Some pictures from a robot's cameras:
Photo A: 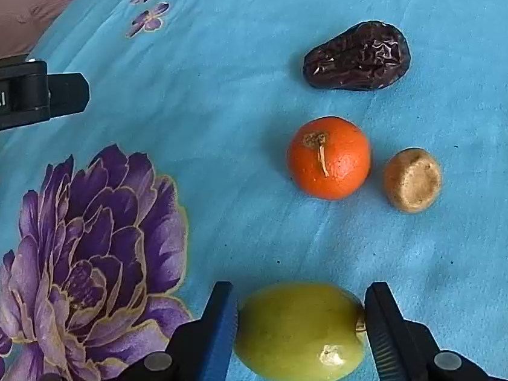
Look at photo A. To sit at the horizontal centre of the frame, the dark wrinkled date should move left.
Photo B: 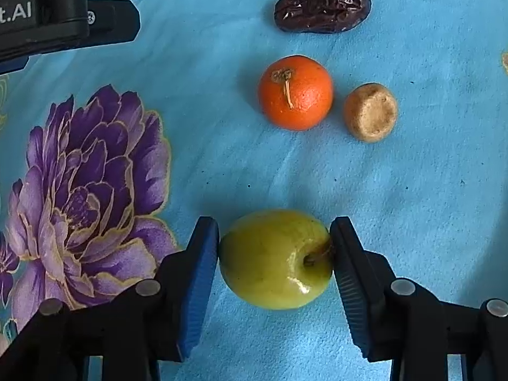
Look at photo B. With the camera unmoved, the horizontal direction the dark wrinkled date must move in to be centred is left.
